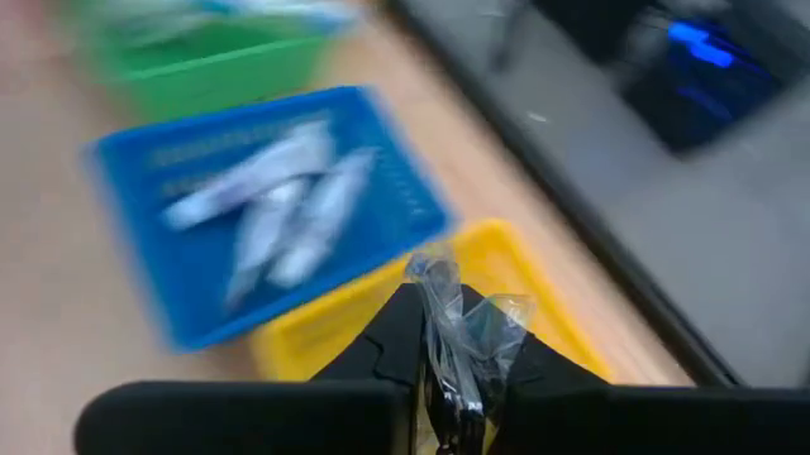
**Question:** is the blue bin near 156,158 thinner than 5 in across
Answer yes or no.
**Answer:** no

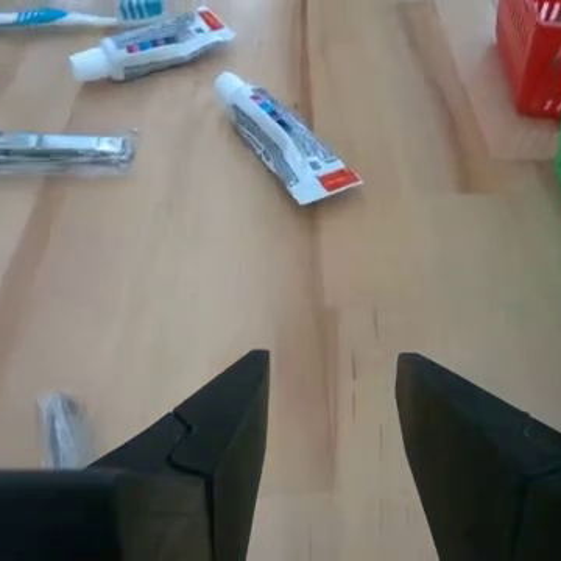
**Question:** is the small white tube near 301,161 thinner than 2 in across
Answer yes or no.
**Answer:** yes

